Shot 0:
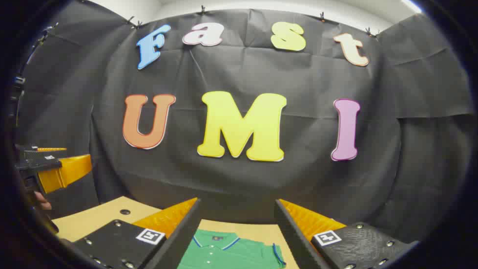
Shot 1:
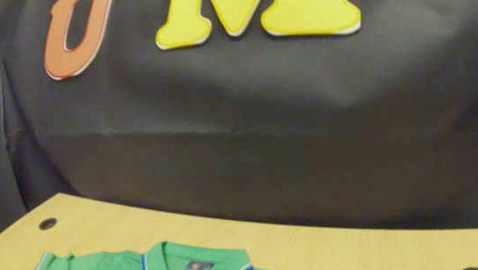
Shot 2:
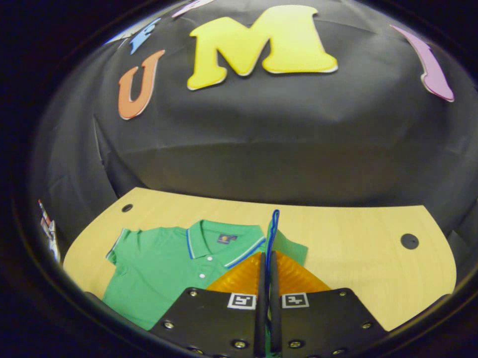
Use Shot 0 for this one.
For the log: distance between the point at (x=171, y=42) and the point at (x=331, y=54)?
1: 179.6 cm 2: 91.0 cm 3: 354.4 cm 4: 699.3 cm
2
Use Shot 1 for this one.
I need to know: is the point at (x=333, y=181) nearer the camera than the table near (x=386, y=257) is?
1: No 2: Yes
1
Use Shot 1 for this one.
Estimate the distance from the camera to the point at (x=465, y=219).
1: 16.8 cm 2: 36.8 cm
2
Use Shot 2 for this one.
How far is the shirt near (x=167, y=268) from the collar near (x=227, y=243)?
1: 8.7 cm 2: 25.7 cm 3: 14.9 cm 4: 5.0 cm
3
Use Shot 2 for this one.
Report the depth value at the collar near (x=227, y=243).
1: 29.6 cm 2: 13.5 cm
1
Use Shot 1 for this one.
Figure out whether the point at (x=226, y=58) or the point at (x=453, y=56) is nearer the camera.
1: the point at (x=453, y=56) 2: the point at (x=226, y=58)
1
